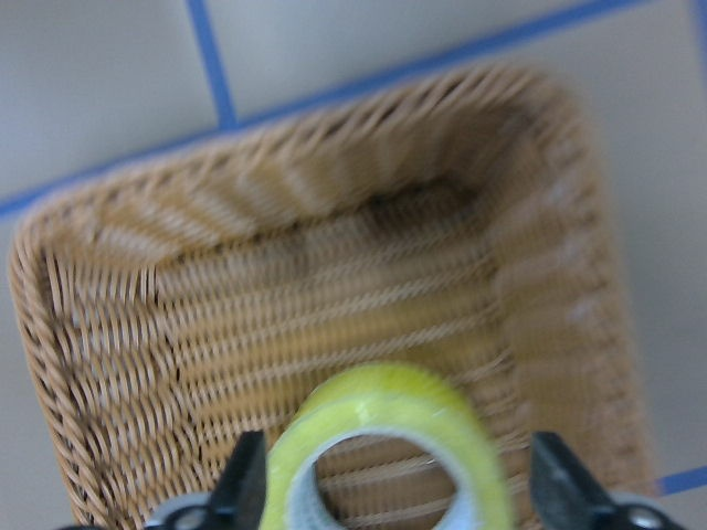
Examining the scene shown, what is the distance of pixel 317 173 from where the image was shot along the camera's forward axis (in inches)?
8.99

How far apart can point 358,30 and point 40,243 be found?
19.4 cm

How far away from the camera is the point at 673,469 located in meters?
0.281

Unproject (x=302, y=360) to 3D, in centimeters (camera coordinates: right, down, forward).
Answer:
(-3.0, 5.2, 28.4)

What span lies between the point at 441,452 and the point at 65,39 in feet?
1.000

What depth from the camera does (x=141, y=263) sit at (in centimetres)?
28.0

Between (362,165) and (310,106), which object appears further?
(310,106)

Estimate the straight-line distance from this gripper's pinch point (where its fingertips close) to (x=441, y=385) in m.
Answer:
0.106

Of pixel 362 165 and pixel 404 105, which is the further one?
pixel 362 165

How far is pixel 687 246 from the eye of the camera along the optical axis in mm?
273

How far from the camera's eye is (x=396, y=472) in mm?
286

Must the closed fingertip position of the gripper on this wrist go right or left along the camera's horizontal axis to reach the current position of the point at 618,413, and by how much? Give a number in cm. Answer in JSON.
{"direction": "right", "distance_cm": 10.0}

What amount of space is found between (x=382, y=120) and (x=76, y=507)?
0.237 metres

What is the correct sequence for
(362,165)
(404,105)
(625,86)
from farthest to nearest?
(625,86) > (362,165) > (404,105)

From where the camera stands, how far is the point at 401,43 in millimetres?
280

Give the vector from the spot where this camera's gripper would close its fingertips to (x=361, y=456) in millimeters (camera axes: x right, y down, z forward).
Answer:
(-9, 49, 127)

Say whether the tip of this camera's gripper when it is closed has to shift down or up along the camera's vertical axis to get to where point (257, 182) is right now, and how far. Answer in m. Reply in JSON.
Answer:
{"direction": "up", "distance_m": 0.094}

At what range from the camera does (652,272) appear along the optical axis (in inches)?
10.85

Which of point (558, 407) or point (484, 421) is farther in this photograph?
point (484, 421)

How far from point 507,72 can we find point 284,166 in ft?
0.316

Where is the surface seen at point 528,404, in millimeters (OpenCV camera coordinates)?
(92, 74, 274)

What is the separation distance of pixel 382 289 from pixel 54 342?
0.164 metres

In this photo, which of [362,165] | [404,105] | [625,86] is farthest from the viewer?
[625,86]

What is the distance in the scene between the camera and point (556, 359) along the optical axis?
243 mm

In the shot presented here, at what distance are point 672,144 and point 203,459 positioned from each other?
0.309m

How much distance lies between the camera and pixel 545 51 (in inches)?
10.72

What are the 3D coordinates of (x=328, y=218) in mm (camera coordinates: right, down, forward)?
(-15, -27, 278)
